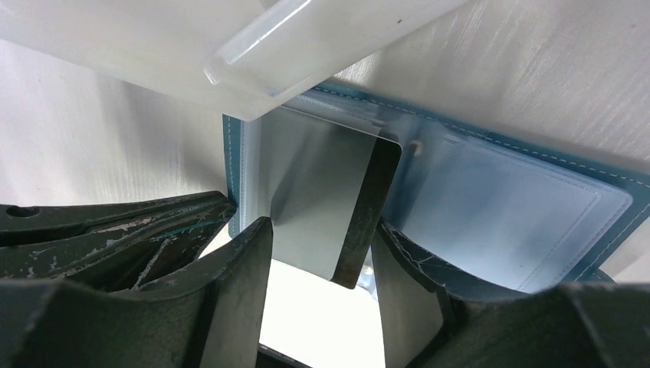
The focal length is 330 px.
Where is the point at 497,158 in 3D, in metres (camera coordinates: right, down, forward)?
(0.062, -0.010, 0.118)

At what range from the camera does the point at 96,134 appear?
0.598 ft

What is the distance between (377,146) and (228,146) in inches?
2.73

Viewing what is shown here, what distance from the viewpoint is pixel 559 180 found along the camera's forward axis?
0.12 metres

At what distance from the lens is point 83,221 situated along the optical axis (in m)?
0.13

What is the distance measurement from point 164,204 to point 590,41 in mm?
165

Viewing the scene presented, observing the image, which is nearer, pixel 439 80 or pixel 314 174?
pixel 439 80

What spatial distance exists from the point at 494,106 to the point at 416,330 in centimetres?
7.9

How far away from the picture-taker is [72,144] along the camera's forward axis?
0.19 meters

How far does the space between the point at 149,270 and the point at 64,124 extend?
0.362 feet

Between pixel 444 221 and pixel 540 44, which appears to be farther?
pixel 444 221

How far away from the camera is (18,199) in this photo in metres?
0.25

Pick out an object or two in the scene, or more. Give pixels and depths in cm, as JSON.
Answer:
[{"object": "holder", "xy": [231, 46], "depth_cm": 8.1}, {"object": "grey credit card", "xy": [322, 199], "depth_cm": 14.4}]

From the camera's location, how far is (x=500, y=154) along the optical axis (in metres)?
0.12

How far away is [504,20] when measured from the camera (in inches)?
3.85

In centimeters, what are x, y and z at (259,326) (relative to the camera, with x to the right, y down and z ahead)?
(-2.3, 5.2, 12.1)

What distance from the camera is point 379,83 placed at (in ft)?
0.39

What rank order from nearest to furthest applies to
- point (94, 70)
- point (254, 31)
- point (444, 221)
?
point (254, 31), point (444, 221), point (94, 70)
